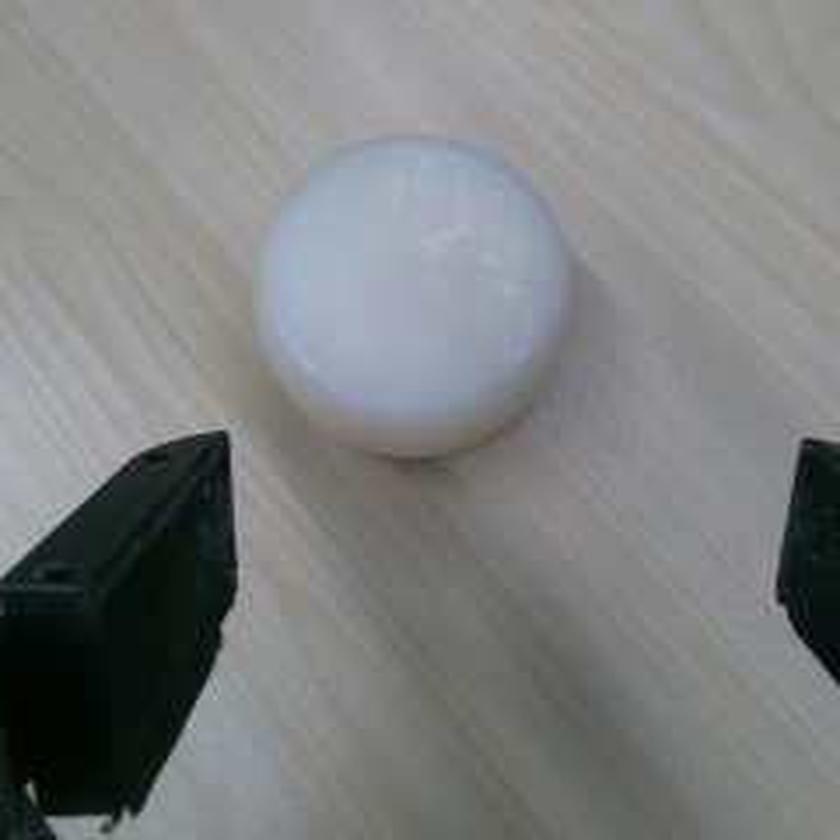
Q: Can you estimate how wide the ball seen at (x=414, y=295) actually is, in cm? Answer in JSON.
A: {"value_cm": 6}
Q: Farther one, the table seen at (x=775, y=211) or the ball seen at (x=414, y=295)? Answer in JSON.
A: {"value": "table"}
